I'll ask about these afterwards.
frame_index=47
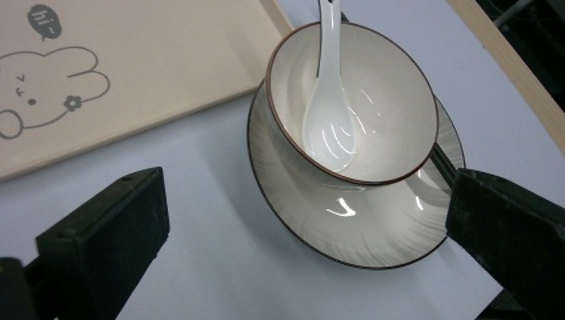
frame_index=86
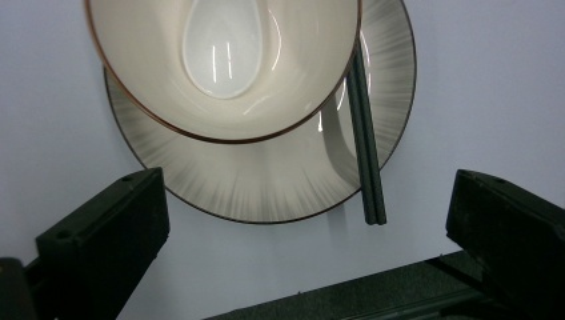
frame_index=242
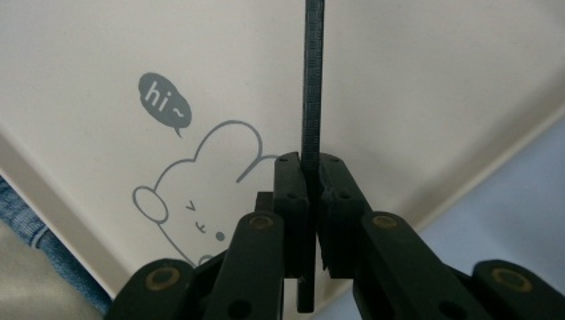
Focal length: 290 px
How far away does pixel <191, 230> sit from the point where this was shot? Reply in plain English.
14.0 centimeters, roughly.
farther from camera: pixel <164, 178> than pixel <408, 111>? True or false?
True
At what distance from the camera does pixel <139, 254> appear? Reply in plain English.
Somewhere near 14.8 centimeters.
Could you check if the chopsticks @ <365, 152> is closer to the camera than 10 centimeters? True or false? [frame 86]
False
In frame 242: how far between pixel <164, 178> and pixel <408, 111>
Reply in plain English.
Looks like 11.3 centimeters.
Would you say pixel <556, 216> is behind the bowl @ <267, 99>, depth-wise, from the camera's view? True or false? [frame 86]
False
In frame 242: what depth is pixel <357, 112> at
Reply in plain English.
Pixel <357, 112> sits about 11.6 centimeters away.
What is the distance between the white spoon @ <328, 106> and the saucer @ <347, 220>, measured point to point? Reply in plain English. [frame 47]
About 8.7 centimeters, straight-line.
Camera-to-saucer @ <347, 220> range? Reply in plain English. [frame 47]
Its depth is about 21.9 centimeters.
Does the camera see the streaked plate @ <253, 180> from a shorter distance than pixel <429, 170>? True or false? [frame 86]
True
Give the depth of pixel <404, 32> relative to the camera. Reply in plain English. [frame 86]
Depth: 17.6 centimeters.
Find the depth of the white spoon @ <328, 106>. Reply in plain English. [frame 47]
21.0 centimeters or so.
